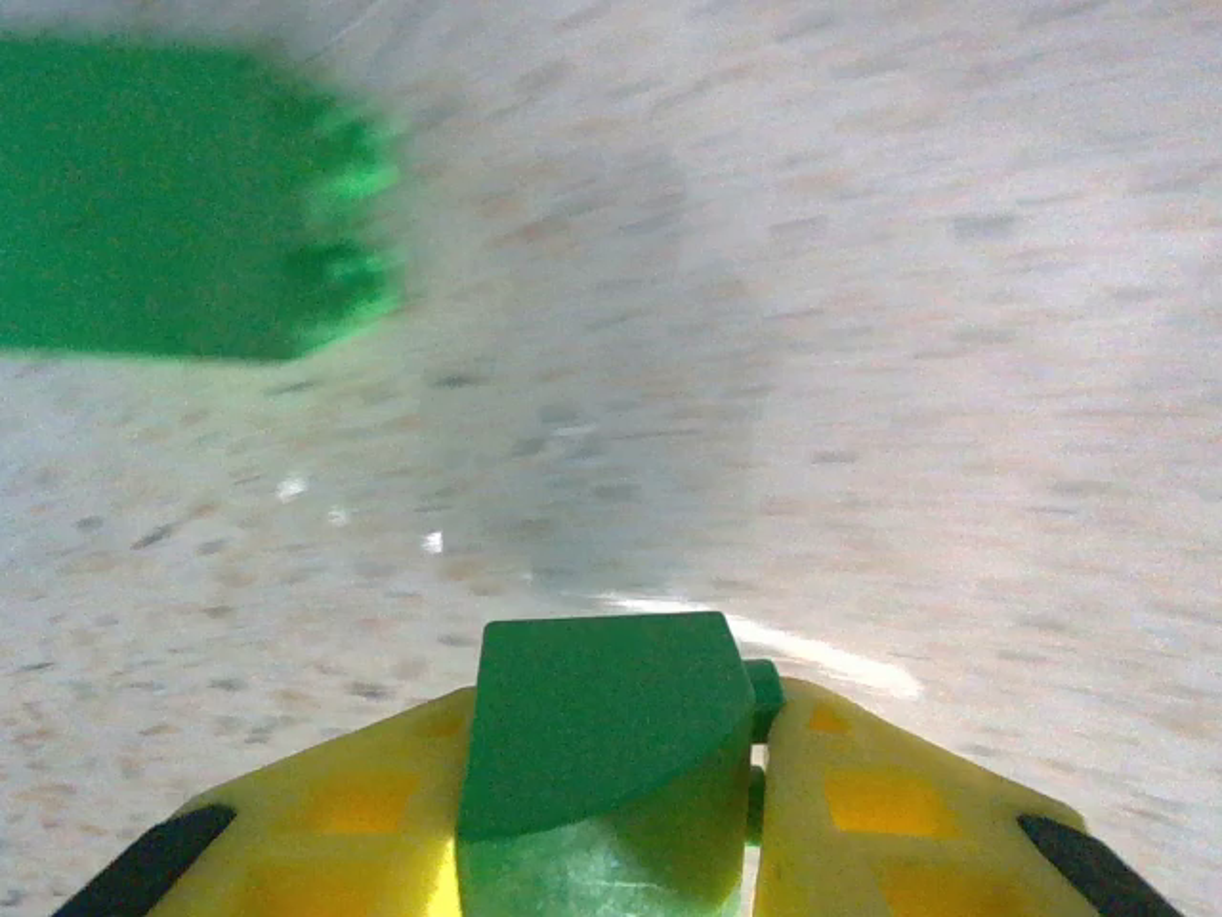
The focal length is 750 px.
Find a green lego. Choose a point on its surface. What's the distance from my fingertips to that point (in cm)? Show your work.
Where the fingertips would meet: pixel (621, 730), depth ≈ 9.3 cm
Green lego: pixel (188, 190), depth ≈ 7.4 cm
Forward = object depth - fingertip depth = 7.4 - 9.3 = -1.9 cm
Right of the fingertips ≈ -4.4 cm
Down from the fingertips ≈ -6.1 cm
Straight-line distance = √(forward² + right² + down²) = √((-1.9)² + (-4.4)² + (-6.1)²) = 7.8 cm
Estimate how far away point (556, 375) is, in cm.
11.3
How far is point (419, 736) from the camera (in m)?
0.08
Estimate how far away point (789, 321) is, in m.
0.11
